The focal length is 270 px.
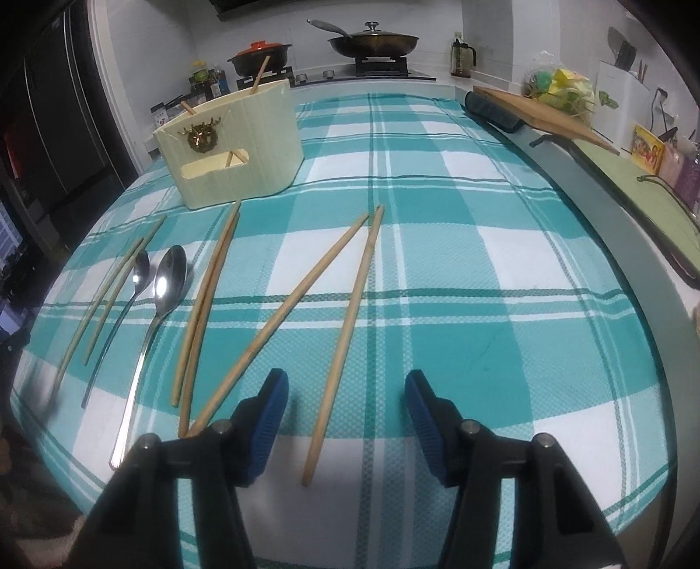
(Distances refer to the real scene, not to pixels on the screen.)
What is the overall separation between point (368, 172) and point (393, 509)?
325 mm

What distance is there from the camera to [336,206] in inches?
10.14

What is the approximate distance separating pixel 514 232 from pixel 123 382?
14.71 inches

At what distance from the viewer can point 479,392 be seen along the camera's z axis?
135mm

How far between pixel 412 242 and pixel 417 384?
13.9 cm

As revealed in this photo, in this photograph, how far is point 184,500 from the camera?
106 millimetres

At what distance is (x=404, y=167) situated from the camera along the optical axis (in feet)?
0.983

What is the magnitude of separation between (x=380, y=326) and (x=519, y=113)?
42.3cm

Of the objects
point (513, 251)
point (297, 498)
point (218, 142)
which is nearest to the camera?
point (297, 498)

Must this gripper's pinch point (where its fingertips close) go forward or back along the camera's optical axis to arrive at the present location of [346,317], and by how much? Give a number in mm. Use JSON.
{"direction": "forward", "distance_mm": 47}

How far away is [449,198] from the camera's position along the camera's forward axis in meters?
0.251

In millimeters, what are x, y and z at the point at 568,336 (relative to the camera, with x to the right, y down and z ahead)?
(161, 24, 143)

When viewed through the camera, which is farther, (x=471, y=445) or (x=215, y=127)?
(x=215, y=127)

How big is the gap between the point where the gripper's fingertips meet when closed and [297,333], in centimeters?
5.9

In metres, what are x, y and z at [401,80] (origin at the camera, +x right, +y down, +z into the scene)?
(0.160, -0.625, 0.552)

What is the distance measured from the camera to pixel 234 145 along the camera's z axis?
235 millimetres

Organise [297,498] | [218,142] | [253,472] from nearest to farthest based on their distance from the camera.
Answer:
[253,472] < [297,498] < [218,142]

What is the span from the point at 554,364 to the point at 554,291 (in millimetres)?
67

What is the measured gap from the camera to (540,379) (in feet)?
0.431

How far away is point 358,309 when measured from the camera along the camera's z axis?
0.593 feet

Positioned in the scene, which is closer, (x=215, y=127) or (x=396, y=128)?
(x=215, y=127)

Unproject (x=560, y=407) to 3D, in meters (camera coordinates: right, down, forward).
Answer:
(0.133, 0.065, 0.117)

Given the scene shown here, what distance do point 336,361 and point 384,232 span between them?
4.90 inches

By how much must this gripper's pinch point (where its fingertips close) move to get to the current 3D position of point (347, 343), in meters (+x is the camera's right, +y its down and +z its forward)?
(0.000, -0.012, 0.035)

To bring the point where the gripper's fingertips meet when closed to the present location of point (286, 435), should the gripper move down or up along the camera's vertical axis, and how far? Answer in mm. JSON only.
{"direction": "down", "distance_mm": 37}

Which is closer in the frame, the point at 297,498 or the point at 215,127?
the point at 297,498

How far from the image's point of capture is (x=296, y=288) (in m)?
0.193
